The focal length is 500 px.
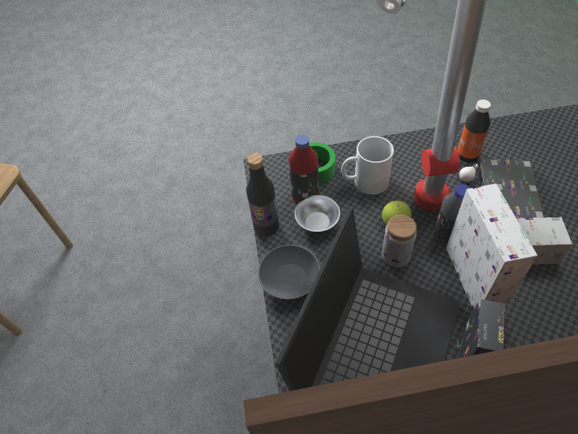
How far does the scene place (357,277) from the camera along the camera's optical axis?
1047 millimetres

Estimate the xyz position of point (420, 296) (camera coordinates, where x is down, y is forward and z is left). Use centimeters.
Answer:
(16.4, 101.6, -26.9)

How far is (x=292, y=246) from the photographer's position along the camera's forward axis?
1.083m

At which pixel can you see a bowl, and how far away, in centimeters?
(288, 271), 108.1 centimeters

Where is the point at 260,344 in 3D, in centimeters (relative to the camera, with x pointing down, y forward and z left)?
(44.4, 173.9, 9.9)

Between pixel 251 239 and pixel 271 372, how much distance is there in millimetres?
553

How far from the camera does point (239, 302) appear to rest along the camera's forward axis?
6.038 feet

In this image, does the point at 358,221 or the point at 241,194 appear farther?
the point at 241,194

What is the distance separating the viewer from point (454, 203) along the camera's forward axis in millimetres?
1001

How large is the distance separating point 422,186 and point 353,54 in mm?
1733

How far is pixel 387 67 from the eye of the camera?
2.600 meters

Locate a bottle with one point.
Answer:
[304, 170]

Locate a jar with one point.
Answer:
[398,240]

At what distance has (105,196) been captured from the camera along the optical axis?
7.185ft

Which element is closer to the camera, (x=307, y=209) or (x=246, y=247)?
(x=307, y=209)

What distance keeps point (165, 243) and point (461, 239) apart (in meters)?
1.328

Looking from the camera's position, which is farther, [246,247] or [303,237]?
[246,247]

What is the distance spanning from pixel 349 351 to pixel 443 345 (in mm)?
183

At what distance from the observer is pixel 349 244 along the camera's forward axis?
94.4 centimetres

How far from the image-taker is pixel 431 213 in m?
1.153
